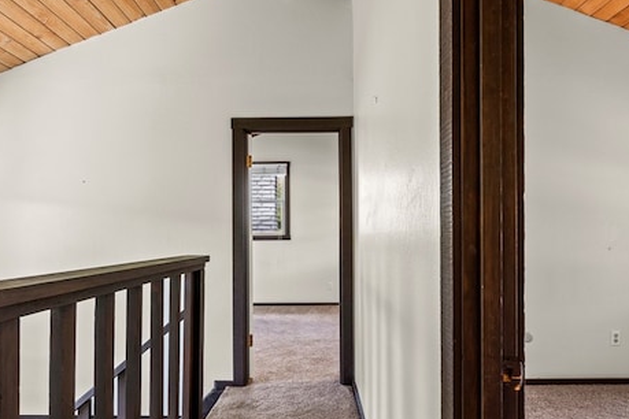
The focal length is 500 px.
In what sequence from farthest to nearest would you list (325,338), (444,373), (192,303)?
(325,338), (192,303), (444,373)

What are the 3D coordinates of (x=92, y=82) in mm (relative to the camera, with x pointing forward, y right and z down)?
(3618, -1582, -898)

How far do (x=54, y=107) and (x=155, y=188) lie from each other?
932mm

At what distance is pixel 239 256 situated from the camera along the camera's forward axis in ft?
11.4

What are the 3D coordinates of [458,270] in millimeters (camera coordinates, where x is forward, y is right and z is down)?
(974, 279, 119)

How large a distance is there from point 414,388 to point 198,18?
305 cm

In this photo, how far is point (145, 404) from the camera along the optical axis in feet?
11.4

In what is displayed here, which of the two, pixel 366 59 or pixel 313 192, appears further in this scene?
pixel 313 192

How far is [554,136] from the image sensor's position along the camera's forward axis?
10.8 ft

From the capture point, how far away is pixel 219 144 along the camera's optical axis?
355 cm

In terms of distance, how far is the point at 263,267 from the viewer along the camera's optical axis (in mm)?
6882

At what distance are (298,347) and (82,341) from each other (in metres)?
1.83

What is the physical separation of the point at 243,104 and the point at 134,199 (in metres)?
1.03

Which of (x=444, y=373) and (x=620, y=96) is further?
(x=620, y=96)

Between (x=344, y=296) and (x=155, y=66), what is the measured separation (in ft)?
6.86

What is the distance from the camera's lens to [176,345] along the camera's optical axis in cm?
221

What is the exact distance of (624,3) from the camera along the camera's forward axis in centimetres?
308

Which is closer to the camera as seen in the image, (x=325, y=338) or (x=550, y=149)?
(x=550, y=149)

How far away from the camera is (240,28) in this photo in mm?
3586

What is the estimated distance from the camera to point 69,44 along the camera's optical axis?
11.8ft

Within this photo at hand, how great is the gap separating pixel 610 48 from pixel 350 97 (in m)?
1.70

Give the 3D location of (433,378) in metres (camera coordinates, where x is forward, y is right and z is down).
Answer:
(1.20, 0.29, 0.41)

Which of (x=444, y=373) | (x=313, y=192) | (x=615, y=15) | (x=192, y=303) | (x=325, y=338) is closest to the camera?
(x=444, y=373)
